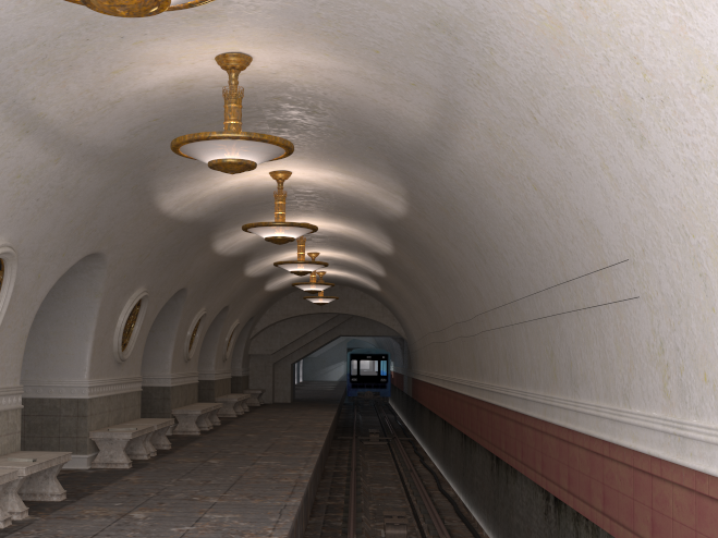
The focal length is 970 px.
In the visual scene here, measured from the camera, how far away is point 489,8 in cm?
538

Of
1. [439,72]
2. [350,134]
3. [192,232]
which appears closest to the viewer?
[439,72]

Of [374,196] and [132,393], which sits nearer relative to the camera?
[374,196]

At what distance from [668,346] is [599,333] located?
1.51 meters

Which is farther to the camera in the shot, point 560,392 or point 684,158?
point 560,392

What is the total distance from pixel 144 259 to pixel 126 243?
4.46ft

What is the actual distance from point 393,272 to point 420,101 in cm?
1304

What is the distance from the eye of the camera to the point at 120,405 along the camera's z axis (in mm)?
14992

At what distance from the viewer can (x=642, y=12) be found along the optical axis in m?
4.20

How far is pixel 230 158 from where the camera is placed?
7.67 m

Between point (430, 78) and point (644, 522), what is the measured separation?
11.1 feet

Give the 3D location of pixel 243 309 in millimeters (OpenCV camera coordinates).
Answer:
(-3221, 1138, 26783)

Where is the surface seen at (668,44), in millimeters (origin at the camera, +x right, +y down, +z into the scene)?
(1285, -935, 4181)

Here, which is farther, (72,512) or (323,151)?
(323,151)

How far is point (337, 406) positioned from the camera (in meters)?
31.4

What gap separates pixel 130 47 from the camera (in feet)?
24.0

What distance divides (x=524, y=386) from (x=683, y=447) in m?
5.19

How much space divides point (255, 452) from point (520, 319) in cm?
684

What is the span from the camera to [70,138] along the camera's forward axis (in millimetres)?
8522

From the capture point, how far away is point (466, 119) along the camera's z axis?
7453mm

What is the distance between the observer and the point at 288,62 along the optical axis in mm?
8013

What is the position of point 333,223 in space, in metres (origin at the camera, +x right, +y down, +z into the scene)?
(-0.45, -0.80, 17.26)

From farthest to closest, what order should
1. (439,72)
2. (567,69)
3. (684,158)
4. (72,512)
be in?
(72,512) > (439,72) > (567,69) > (684,158)
